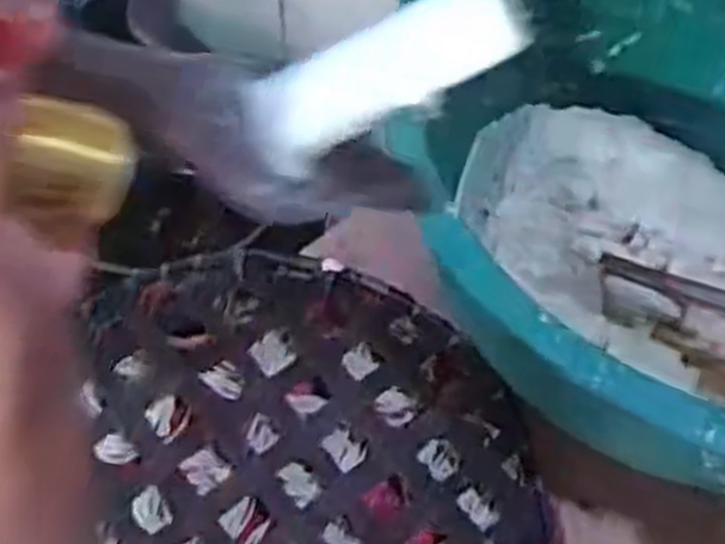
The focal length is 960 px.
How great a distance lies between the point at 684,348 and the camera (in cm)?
61.9

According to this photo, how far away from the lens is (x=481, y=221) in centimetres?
69.9

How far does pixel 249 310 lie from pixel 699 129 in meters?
0.43

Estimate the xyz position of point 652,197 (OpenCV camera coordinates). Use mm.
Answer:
(192, -52, 646)

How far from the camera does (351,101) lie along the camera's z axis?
1.128 ft

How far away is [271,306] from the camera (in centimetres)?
68.1

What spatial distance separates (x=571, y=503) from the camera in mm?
661

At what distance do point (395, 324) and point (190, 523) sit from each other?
0.614 ft

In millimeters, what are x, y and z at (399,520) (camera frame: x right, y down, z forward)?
(22, 150, 623)

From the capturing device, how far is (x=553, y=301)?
25.49 inches

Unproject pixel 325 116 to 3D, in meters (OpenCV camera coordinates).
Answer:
(-0.014, -0.058, 0.347)

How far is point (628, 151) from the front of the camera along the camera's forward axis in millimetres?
685

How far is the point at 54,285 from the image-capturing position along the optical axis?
0.27 metres

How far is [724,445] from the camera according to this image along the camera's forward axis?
47.9 cm
